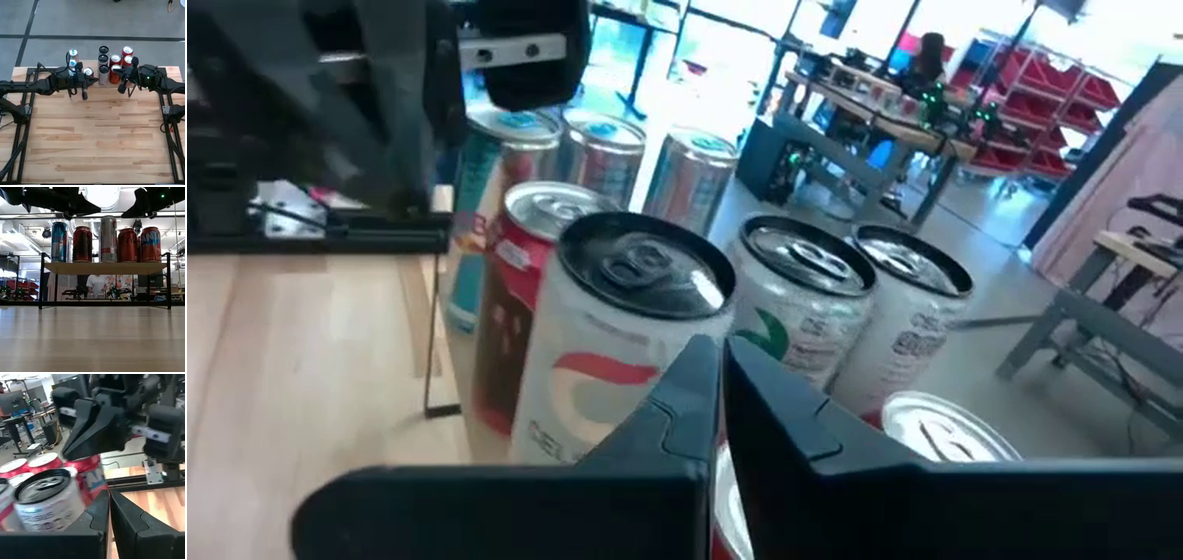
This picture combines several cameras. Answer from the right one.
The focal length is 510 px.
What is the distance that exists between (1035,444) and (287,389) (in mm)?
2627

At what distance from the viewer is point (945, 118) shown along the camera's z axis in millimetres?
3254

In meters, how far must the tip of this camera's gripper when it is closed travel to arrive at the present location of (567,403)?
0.058

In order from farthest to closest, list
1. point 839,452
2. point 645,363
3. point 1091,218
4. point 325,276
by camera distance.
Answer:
point 1091,218
point 325,276
point 645,363
point 839,452

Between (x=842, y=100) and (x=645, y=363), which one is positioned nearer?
(x=645, y=363)

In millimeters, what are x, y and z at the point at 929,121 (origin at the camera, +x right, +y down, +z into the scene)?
(1610, -996, 3250)

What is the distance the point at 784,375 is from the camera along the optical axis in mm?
84

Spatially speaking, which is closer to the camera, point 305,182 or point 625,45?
point 305,182

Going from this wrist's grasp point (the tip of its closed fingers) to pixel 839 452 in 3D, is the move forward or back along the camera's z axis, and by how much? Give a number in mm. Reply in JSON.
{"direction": "back", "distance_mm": 49}

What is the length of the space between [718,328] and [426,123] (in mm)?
104

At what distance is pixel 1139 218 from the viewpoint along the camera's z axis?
251.7 cm

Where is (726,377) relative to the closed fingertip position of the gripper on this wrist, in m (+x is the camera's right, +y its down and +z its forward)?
(-0.002, 0.000, -0.014)

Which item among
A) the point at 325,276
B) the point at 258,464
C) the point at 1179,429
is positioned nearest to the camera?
the point at 258,464

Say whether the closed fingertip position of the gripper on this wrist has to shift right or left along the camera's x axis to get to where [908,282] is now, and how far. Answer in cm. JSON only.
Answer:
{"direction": "right", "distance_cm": 7.7}

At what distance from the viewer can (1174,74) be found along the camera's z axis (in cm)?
326.6

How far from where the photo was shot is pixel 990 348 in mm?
2822

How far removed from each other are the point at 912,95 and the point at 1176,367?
203.5 centimetres

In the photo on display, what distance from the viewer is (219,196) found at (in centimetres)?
48.8

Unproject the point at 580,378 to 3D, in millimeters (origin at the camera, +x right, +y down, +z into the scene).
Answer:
(-27, 28, 138)

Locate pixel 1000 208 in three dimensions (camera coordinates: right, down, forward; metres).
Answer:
(3.085, -0.647, 4.854)

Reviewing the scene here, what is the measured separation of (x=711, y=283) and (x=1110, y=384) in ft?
9.962

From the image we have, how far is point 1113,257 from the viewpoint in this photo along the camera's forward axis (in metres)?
2.247

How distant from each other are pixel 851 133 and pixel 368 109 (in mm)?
3699

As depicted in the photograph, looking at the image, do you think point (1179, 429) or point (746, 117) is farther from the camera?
point (746, 117)

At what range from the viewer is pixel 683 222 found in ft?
1.143

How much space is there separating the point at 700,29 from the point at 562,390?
4.253 metres

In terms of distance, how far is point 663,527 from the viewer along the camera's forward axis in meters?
0.035
